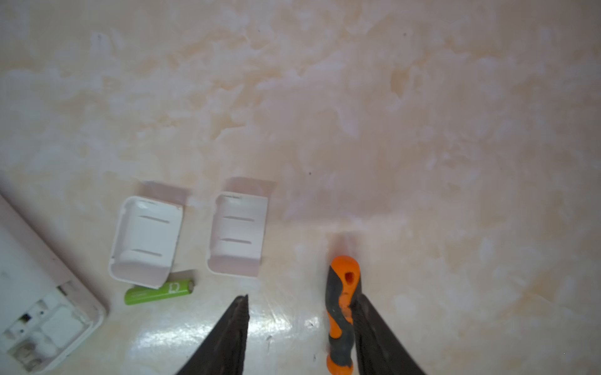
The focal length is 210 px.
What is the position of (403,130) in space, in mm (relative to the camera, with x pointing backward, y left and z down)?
(-169, -84, -44)

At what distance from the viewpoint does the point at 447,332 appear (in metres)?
0.174

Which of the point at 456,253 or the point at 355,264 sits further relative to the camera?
the point at 456,253

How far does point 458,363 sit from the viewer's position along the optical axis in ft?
0.576

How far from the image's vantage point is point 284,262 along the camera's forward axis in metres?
0.162

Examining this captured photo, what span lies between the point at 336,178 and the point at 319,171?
0.014 metres

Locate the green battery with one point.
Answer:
(158, 291)

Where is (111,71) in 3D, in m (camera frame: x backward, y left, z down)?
(-0.149, 0.133, -0.078)

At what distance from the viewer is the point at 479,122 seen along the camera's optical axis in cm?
17.4

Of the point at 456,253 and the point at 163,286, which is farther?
the point at 456,253

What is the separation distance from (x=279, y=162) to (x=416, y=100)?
120mm

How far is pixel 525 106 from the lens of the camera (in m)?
0.177

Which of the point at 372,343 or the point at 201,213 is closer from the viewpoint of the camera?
the point at 372,343

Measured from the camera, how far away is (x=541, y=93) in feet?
0.586

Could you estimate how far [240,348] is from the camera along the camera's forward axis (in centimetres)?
8.4

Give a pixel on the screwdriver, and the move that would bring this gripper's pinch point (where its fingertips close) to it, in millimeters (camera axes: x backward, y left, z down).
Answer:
(341, 312), offset (-47, -30, 27)

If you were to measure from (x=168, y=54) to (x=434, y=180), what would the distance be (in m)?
0.223

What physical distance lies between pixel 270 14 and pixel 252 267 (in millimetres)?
179

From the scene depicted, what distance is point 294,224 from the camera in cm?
16.2
